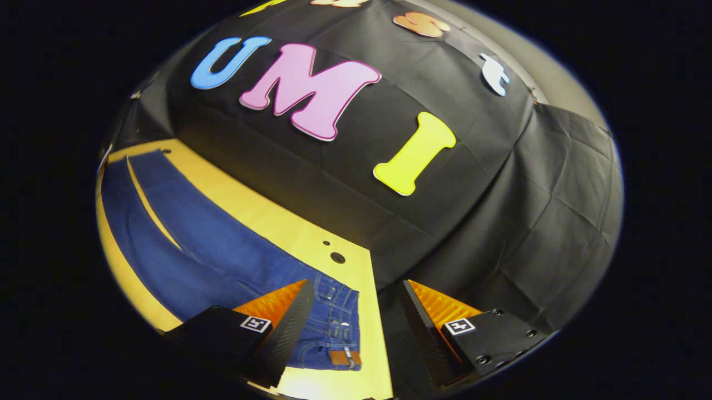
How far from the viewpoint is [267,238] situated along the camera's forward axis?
451mm

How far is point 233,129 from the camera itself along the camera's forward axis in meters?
0.449

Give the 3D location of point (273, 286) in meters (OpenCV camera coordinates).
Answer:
(-0.175, 0.195, 0.307)

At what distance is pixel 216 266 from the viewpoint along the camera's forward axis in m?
0.251

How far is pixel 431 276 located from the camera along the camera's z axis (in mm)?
685

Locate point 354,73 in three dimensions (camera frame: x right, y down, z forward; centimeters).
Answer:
(-0.7, -42.8, 38.1)

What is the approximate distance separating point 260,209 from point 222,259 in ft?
0.959

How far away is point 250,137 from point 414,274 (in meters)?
0.935

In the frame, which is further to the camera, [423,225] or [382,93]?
[423,225]

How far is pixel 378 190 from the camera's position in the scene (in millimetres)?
583

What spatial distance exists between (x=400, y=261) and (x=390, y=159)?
0.534m

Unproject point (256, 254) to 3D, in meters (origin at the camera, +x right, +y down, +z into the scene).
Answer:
(-0.236, 0.134, 0.356)

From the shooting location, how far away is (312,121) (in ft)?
1.475

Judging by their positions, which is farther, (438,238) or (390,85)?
(438,238)

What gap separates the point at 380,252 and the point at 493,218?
512 mm

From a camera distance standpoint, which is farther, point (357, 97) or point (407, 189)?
point (407, 189)

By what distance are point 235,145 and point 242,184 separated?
181 millimetres

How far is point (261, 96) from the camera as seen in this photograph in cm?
39.0

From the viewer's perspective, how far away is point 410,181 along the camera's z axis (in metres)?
0.574

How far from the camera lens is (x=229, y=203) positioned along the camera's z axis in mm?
466

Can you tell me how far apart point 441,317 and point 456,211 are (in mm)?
681
